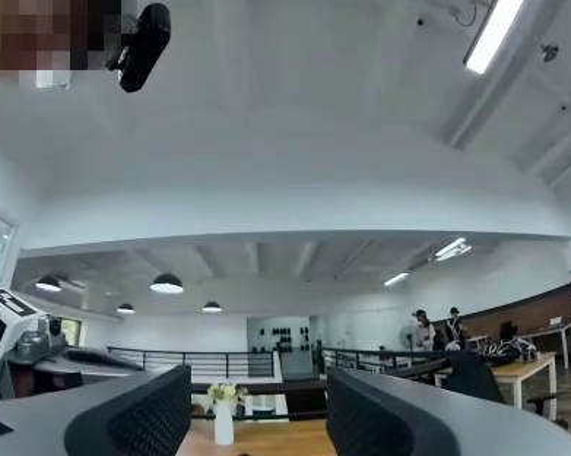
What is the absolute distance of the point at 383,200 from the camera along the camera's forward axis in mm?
2134

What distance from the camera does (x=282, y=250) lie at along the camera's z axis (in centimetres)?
553.8

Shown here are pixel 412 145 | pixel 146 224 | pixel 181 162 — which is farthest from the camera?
pixel 412 145

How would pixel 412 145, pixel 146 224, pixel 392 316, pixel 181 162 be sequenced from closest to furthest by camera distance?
pixel 146 224, pixel 181 162, pixel 412 145, pixel 392 316

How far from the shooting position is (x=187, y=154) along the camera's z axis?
2.181 metres

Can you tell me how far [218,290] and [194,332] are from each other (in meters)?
1.560

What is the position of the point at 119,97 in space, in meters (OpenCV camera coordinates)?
(-1.829, -1.560, 1.967)

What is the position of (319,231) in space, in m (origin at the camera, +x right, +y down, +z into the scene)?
(0.287, 0.029, 1.893)

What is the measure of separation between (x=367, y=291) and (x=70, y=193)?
786.9 centimetres

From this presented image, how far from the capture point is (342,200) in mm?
2076

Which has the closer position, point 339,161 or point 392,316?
point 339,161

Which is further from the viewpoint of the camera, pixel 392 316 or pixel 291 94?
pixel 392 316

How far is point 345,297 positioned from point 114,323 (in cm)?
791.1

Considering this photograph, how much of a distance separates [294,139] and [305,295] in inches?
220.66

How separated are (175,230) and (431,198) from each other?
260.8 cm

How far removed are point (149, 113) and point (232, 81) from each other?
3.487ft

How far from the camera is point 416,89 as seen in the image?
2.292 metres

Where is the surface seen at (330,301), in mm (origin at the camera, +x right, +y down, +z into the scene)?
(1522, 2398, 6978)

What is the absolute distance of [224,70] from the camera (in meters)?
2.067

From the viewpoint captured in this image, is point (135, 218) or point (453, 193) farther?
point (453, 193)

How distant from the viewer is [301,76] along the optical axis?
2223 mm

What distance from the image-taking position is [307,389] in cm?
129.9

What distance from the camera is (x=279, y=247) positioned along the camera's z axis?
212.88 inches
